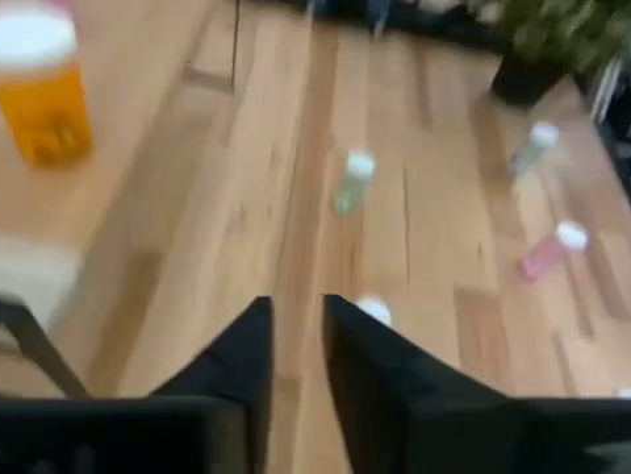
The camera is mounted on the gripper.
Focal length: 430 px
Would shoving the white cap near x=19, y=34 rightward bring it closer to the middle of the picture?
(A) yes
(B) no
(A)
Would it be wrong to deny that the pink white-capped bottle near x=567, y=241 is to the right of the white cap near x=19, y=34, from the camera's perspective?
(A) yes
(B) no
(A)
In the camera image, does the pink white-capped bottle near x=567, y=241 fail to be on the gripper's left?
(A) yes
(B) no
(A)
